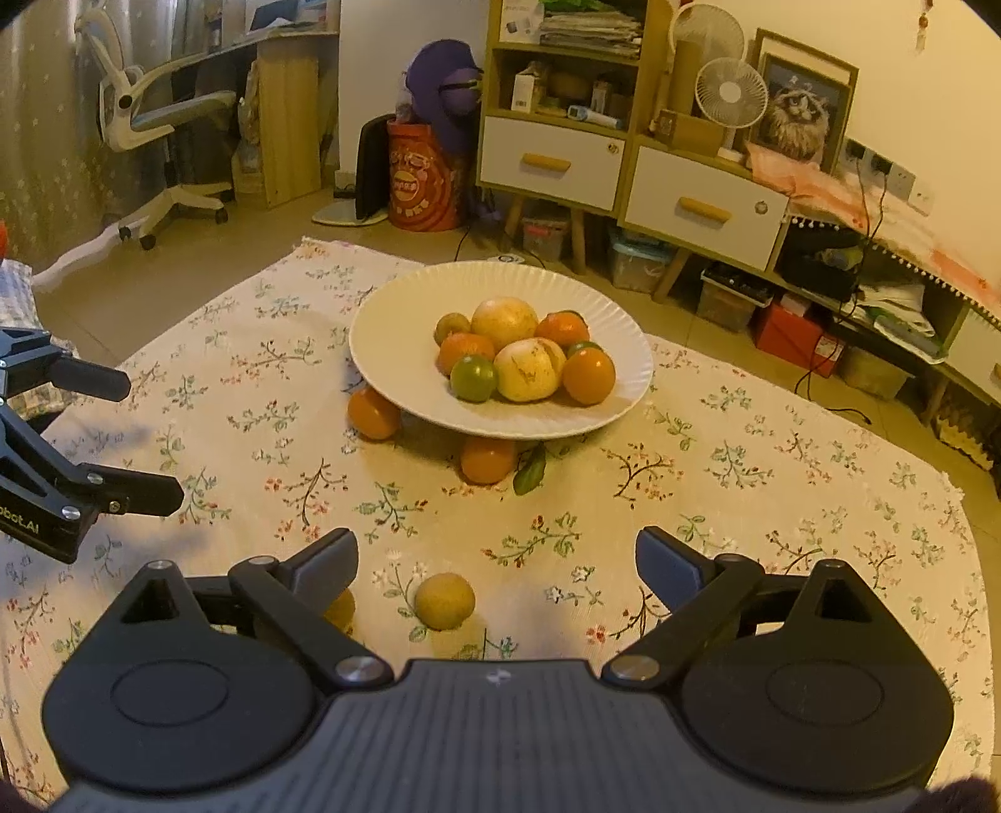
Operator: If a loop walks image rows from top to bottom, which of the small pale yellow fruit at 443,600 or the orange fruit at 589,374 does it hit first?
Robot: the orange fruit
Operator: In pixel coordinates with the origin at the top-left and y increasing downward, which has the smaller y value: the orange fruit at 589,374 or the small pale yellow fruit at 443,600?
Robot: the orange fruit
